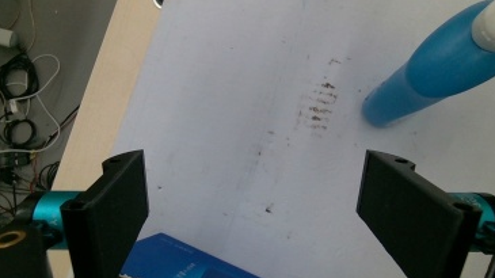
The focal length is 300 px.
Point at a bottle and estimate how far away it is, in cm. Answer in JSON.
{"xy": [465, 53], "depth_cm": 20.4}
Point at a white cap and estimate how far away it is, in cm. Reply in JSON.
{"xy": [494, 22], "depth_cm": 18.7}
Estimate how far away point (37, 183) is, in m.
1.241
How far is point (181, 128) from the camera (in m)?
0.420
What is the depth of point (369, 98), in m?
0.352
